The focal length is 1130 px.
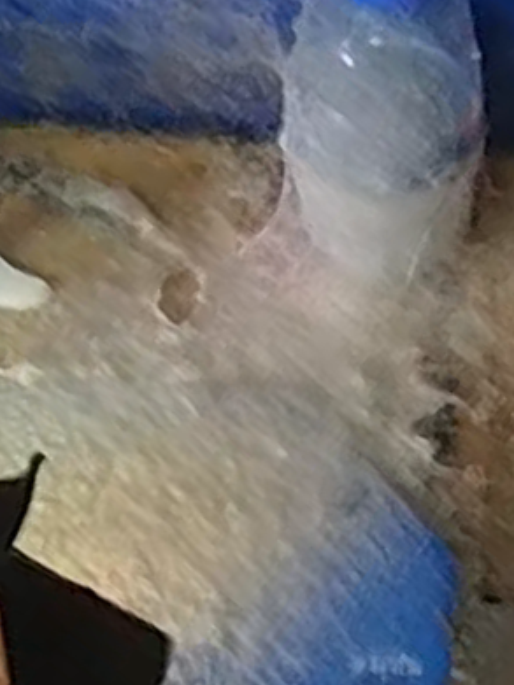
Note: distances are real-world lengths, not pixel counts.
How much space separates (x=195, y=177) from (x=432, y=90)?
0.610 ft

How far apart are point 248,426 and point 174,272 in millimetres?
103

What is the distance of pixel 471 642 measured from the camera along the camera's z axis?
0.436 metres

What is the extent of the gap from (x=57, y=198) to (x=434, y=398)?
0.231m

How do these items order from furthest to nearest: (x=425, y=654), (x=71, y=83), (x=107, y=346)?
(x=71, y=83), (x=107, y=346), (x=425, y=654)

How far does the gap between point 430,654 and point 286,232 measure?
219 millimetres

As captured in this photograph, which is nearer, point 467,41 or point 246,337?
point 467,41

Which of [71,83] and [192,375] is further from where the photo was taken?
[71,83]

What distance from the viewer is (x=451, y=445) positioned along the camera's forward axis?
1.611 feet

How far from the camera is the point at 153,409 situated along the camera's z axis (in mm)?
518

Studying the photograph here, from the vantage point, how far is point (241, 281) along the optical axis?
0.560 m

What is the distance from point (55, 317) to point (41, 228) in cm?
5.9

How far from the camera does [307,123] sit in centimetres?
47.6

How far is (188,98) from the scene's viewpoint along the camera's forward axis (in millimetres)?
610

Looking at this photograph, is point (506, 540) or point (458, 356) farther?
point (458, 356)

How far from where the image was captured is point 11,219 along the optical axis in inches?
23.66

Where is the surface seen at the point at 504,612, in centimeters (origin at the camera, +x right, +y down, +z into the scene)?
(9.8, 10.6, 44.3)

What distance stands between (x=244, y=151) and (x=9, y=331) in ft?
0.515

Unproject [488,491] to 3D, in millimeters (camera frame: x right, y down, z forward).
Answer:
(98, 63, 476)

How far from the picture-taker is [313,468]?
1.605 ft

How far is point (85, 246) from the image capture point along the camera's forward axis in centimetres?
58.2

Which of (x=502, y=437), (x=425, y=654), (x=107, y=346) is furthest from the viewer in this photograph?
(x=107, y=346)

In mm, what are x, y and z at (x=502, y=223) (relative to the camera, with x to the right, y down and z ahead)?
(122, -59, 554)
